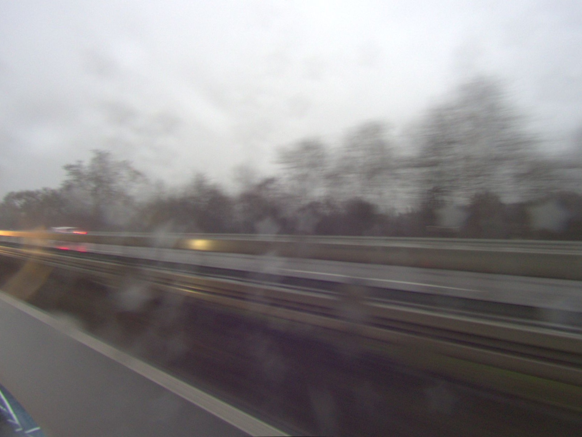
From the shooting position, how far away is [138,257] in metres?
7.74

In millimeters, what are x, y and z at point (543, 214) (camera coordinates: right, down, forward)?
(12195, -193, 17530)

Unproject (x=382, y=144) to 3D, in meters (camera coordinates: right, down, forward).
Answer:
(6.07, -4.74, 23.88)

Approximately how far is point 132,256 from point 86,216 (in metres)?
49.7

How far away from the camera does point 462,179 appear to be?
19.9 m

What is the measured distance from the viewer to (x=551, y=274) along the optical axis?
258 centimetres

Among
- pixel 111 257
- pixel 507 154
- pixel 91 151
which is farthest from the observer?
pixel 91 151

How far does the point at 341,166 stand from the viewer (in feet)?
80.9

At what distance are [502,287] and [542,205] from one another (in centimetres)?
1792

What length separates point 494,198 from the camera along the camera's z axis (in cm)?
1943

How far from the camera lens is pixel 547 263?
2.55 m

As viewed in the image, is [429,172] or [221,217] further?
[221,217]

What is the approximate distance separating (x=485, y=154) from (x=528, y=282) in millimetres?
22819

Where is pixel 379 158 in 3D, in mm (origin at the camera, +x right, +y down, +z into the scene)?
(5455, -3558, 22304)

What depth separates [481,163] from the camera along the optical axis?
21.3 metres

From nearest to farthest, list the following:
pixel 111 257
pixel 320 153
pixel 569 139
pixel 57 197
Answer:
1. pixel 111 257
2. pixel 569 139
3. pixel 320 153
4. pixel 57 197

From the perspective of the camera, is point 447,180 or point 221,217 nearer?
point 447,180

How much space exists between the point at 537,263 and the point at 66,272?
12.0 meters

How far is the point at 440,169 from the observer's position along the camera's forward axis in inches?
795

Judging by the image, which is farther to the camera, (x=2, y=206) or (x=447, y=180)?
(x=2, y=206)

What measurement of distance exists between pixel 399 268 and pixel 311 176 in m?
23.2

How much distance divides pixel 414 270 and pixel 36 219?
7627cm

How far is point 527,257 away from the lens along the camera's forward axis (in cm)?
264
